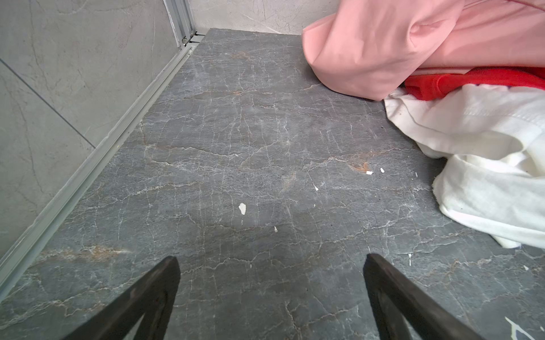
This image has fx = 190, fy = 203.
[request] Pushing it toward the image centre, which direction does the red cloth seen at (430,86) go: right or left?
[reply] left
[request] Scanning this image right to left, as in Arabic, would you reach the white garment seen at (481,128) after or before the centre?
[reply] before
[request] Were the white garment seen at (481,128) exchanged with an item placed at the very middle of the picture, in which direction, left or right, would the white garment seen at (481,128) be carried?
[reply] left
